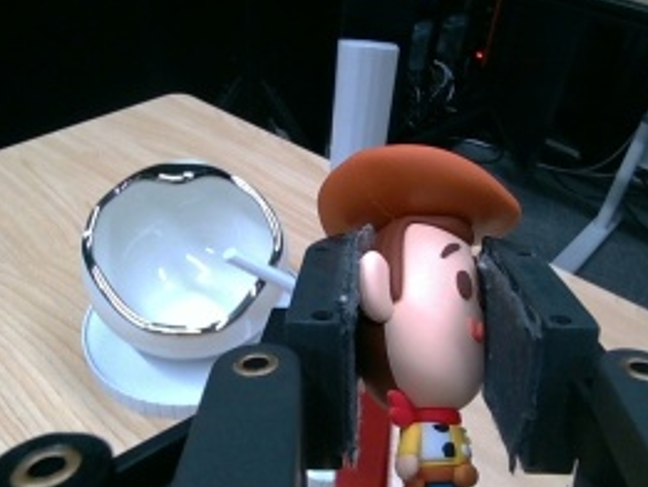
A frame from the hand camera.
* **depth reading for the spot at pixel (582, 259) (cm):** 146
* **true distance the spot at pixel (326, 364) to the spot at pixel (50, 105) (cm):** 130
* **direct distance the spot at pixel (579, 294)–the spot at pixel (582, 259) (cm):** 111
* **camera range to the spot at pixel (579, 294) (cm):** 47
